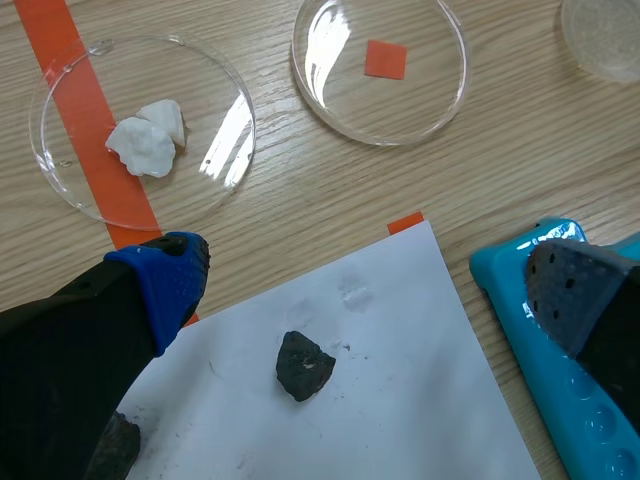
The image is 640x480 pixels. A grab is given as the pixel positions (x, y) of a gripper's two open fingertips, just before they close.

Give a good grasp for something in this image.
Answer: [[257, 395], [343, 330]]

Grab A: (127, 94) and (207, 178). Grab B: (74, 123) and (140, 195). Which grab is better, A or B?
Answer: A

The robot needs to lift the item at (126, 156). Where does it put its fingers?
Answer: [[117, 103], [200, 182]]

